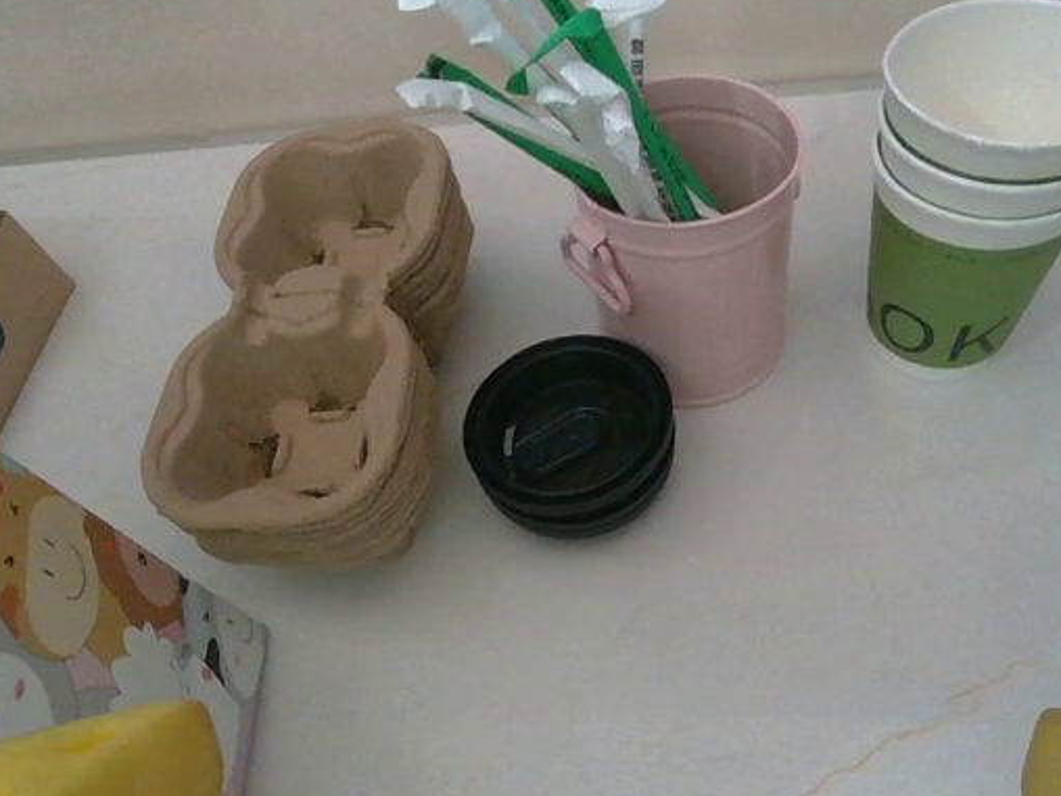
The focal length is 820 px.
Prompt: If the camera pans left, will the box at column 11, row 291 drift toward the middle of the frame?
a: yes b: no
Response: a

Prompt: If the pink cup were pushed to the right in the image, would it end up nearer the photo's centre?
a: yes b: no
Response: b

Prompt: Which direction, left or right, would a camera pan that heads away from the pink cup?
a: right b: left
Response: b

